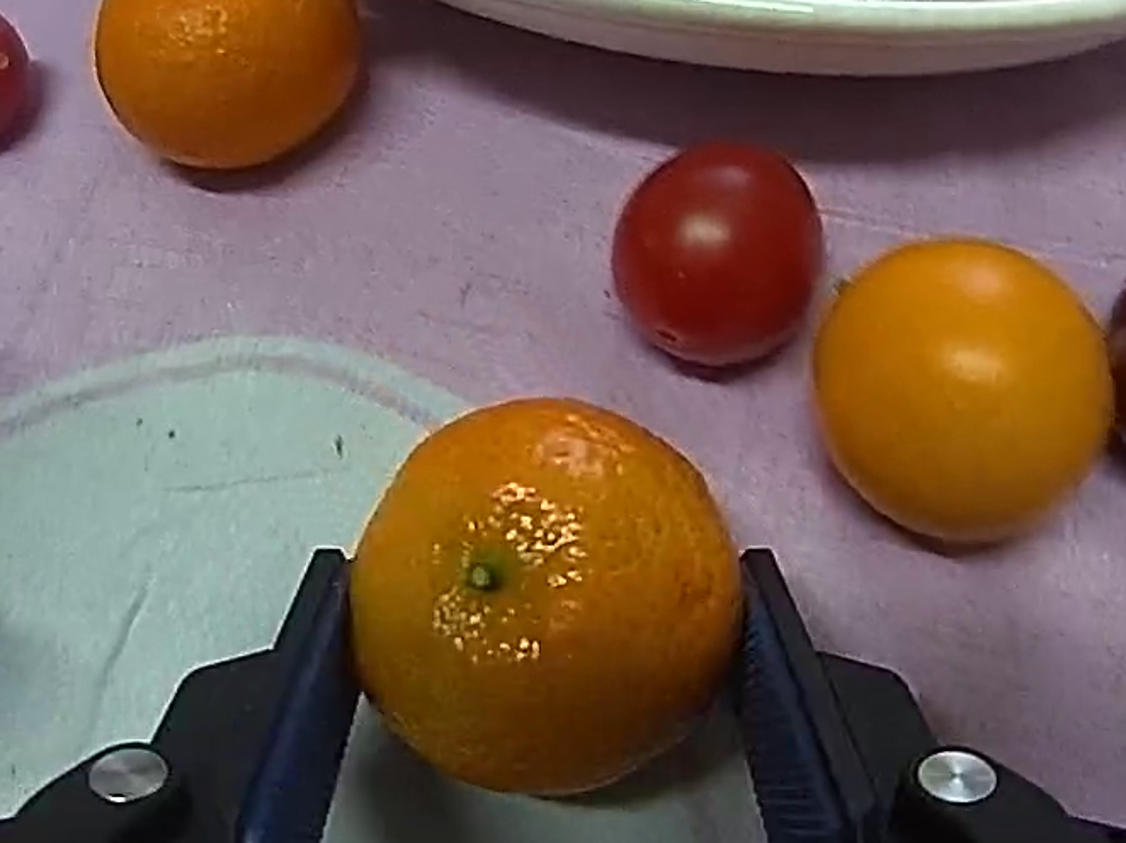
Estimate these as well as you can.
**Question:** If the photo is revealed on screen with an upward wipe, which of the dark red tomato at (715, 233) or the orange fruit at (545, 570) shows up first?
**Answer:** The orange fruit.

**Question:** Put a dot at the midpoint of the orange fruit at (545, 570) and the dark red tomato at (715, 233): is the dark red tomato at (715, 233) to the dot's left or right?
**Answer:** Right.

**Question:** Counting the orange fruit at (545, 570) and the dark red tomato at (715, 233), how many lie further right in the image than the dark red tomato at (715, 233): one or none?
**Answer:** None.

